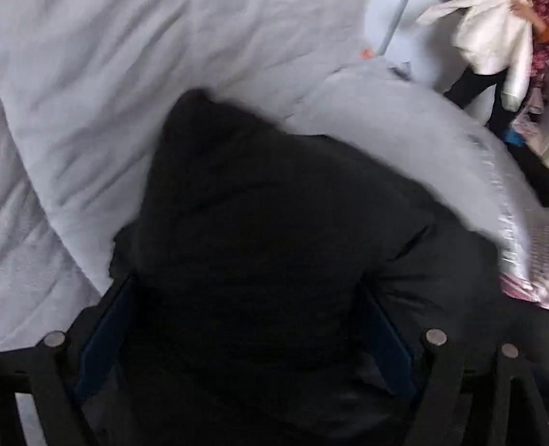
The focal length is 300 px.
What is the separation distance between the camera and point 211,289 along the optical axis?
88 millimetres

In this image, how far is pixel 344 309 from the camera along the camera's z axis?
0.310 feet

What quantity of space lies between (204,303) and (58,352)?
4.7 cm

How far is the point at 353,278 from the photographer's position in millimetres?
98

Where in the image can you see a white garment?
(491,36)

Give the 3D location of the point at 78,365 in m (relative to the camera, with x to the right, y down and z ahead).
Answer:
(-0.046, 0.036, 0.054)

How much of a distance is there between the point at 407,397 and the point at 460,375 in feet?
0.047

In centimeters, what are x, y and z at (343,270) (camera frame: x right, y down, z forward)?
(2.3, 1.6, 9.7)

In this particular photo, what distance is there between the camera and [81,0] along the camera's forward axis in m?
0.084

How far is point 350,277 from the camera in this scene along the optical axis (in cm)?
9.8

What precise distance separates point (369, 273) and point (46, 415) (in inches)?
4.08

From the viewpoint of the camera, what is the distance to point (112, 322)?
74mm

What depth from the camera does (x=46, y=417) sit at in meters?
0.035

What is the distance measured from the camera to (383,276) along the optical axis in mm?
103

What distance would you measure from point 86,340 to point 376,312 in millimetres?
83

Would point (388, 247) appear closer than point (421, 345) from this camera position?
No

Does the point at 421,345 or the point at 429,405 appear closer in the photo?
the point at 429,405
